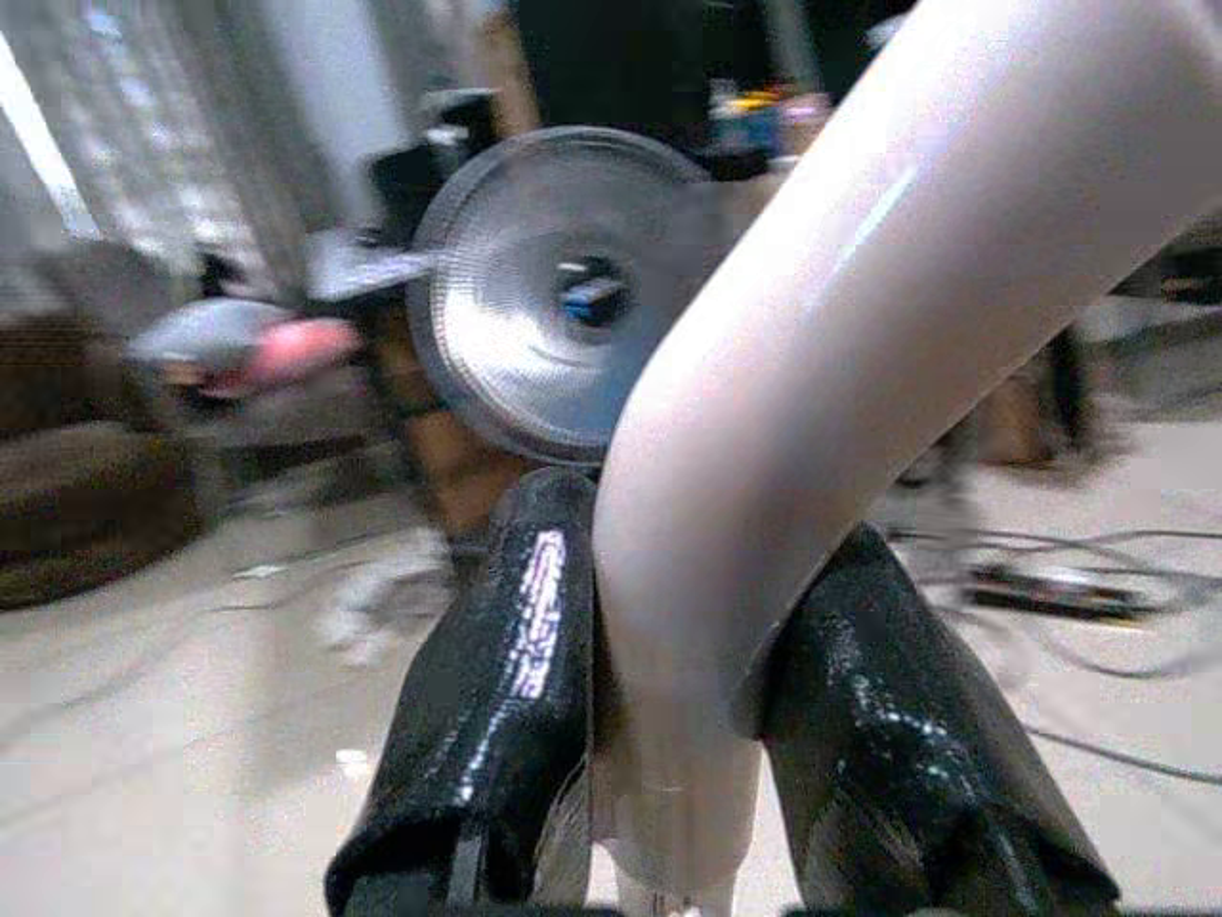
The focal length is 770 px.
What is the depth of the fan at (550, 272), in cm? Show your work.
Physical size ~ 40.6 cm
Endpoints: (463, 419), (632, 135)
Apparent size = sqrt((632 - 463)**2 + (419 - 135)**2) = 330 px
Depth = focal length * physical size / apparent size = 770 * 40.6 / 330 = 94.7 cm
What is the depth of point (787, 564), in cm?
6.5
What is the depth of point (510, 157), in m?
0.92
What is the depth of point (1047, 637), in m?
1.04
